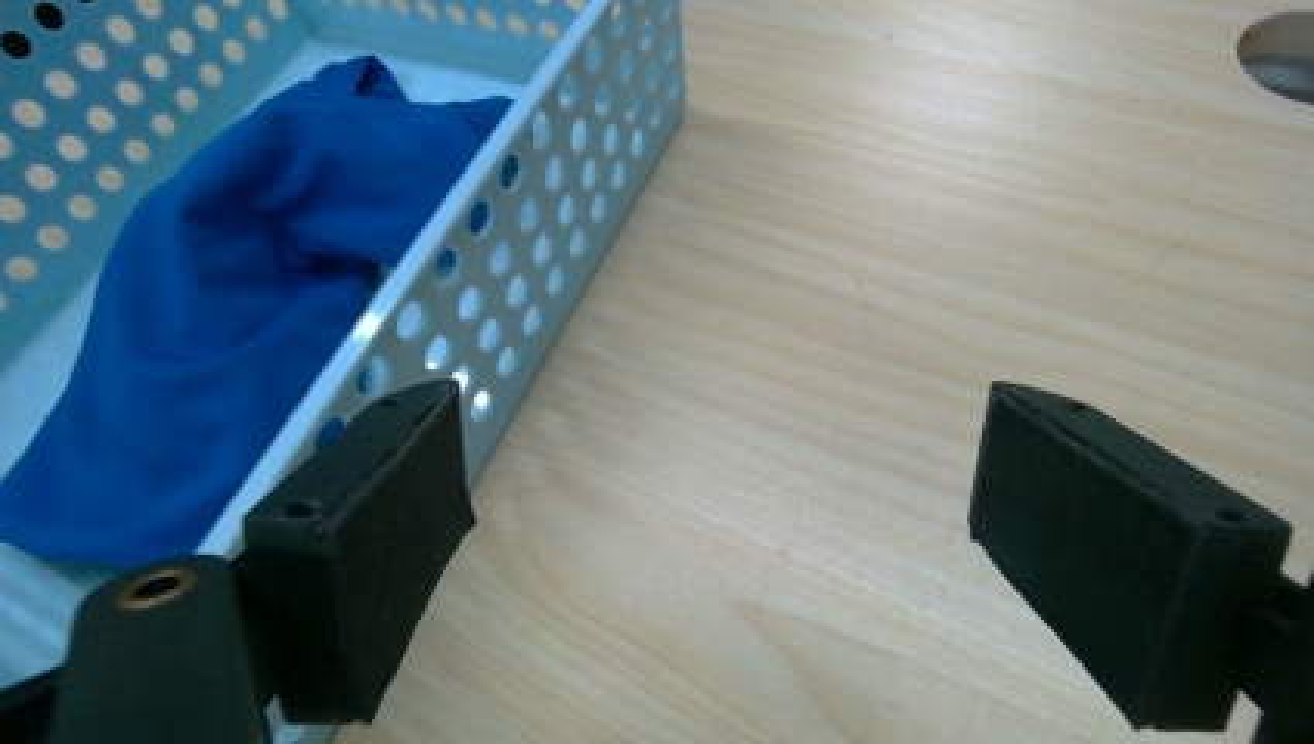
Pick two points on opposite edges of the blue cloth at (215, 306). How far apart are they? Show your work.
Real size ≈ 21.1 cm
Edge pixels: (40, 554), (385, 69)
Apparent size = √((385 − 40)² + (554 − 69)²) = 595 px
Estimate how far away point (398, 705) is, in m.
0.178
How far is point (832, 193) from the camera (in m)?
0.236
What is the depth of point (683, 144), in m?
0.255
